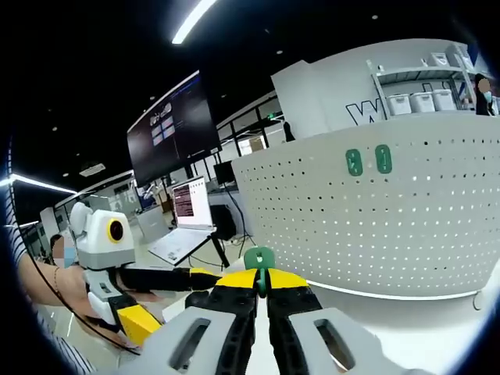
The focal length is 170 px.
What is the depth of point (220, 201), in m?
2.86
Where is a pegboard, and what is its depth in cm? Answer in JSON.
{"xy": [393, 218], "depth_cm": 21.0}
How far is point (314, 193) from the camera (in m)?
0.31
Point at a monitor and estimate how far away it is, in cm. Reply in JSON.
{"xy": [224, 173], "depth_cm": 291.0}
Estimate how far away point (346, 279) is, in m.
0.31
